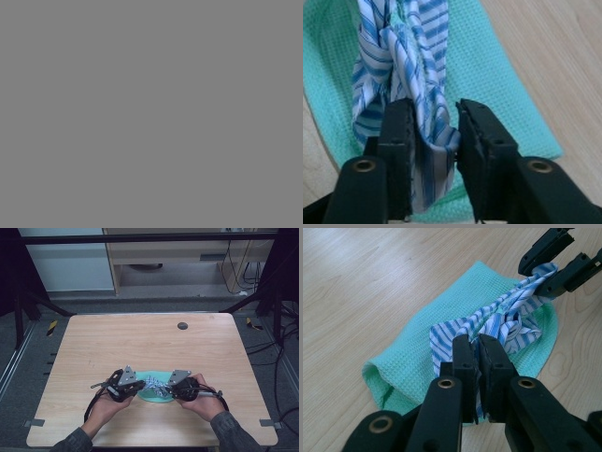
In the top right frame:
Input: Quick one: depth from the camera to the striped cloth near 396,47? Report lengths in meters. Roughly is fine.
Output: About 0.10 meters
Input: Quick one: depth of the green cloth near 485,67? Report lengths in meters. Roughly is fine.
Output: About 0.17 meters
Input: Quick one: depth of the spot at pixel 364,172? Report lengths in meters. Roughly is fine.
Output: About 0.06 meters
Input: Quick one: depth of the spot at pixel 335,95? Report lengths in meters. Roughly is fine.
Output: About 0.15 meters
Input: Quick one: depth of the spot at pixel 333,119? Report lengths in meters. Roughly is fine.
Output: About 0.14 meters
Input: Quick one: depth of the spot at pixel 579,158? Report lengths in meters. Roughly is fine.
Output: About 0.19 meters
